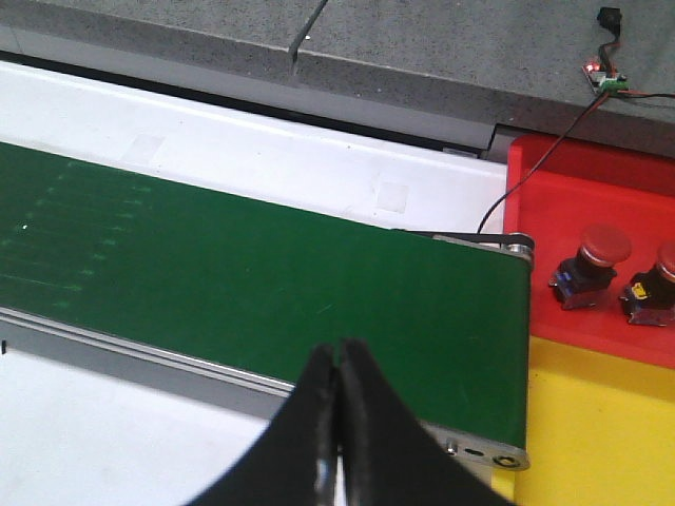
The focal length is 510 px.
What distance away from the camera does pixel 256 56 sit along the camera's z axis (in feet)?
1.79

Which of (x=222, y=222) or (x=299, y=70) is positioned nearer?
(x=222, y=222)

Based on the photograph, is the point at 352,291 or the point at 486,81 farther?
the point at 486,81

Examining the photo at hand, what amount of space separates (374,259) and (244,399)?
0.478 feet

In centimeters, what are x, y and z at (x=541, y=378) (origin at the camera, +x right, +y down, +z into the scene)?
(15.8, 10.8, 40.9)

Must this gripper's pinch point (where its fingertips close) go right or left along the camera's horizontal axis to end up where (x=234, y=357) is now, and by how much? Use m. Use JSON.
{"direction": "left", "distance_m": 0.071}

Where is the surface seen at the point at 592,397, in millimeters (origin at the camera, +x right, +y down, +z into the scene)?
(192, 119, 398)

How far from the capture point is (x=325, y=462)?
0.07 metres

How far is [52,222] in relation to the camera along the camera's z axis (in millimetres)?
409

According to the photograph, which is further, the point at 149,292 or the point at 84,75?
the point at 84,75

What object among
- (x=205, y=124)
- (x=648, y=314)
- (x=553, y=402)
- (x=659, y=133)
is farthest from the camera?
(x=205, y=124)

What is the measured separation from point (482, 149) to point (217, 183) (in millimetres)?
290

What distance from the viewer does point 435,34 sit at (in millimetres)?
559

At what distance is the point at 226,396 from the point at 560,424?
0.25m

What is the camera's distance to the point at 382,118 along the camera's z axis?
0.58 metres

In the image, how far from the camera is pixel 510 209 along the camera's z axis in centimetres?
49.1

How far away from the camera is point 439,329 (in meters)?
0.36

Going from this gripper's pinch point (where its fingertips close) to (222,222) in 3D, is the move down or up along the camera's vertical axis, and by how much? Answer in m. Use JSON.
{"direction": "up", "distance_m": 0.047}

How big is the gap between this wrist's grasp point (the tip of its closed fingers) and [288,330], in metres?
0.24

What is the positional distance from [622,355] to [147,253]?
14.44 inches

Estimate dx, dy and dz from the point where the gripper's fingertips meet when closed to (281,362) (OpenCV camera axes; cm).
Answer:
(-4.0, 4.7, 22.3)

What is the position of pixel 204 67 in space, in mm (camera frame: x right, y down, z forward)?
(-152, -194, 578)

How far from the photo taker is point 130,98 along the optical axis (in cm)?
61.6

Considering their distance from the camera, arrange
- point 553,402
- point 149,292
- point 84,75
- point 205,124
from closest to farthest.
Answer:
1. point 149,292
2. point 553,402
3. point 205,124
4. point 84,75

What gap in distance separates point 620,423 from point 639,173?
267mm

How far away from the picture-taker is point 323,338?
0.35m

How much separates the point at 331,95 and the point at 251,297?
28.6 cm
